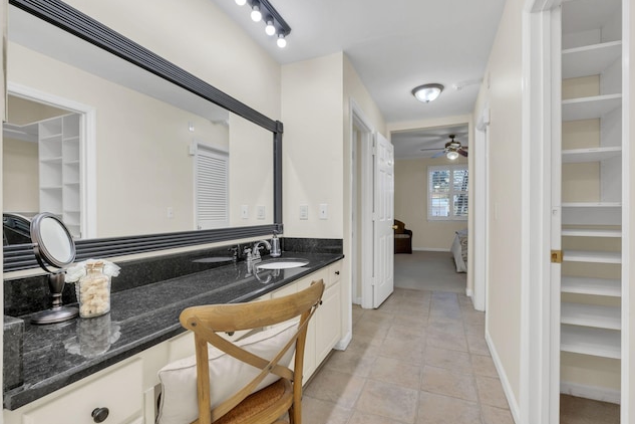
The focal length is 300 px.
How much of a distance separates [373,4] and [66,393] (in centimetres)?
236

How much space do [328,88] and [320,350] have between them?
2.01m

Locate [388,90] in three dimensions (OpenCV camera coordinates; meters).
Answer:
(0.79, -1.34, 3.32)

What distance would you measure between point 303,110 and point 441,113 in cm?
239

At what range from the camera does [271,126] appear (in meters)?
2.48

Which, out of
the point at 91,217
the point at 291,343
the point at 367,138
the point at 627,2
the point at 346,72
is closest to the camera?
the point at 627,2

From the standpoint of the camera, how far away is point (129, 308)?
43.2 inches

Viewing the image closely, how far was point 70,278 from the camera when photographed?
99 cm

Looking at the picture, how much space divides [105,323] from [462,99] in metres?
3.96

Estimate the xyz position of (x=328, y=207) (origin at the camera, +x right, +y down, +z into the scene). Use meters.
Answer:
(0.09, -0.04, 2.48)

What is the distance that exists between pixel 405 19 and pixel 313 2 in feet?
2.22

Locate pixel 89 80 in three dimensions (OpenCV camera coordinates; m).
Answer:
(-0.96, -0.55, 1.25)

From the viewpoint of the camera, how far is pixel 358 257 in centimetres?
367

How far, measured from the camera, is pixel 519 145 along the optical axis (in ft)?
5.20

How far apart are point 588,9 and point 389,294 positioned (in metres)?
3.26

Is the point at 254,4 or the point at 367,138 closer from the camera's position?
the point at 254,4

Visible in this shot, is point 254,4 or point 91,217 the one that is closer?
point 91,217

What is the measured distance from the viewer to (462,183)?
789 cm

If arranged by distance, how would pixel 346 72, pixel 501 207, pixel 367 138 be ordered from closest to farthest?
pixel 501 207 < pixel 346 72 < pixel 367 138

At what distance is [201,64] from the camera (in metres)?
1.81

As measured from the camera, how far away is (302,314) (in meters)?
1.04

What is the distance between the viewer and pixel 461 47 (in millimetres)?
2464

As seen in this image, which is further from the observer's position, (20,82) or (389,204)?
(389,204)
